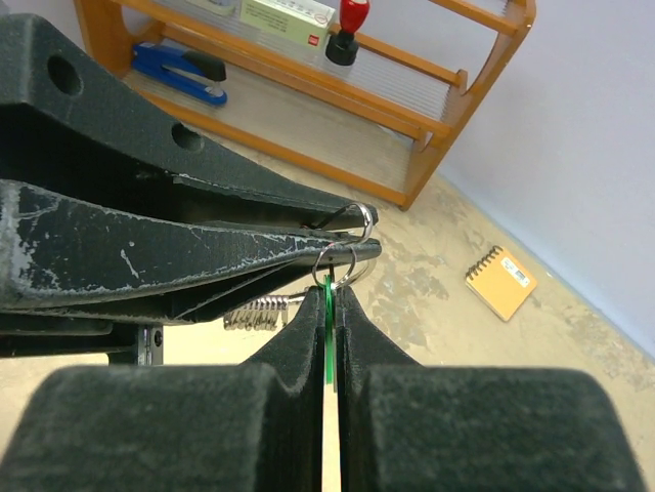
Operator: How is the red-topped stamp positioned relative to the camera? Give its x, y, z in inches, where the axes are x right, y up, z backward.
Robot: [0.8, 11.0, -19.1]
Operator: Give me the signed offset of the blue stapler from the camera along each of the axes x right, y up, z backward, in inches.
Robot: [-9.3, 11.0, -23.9]
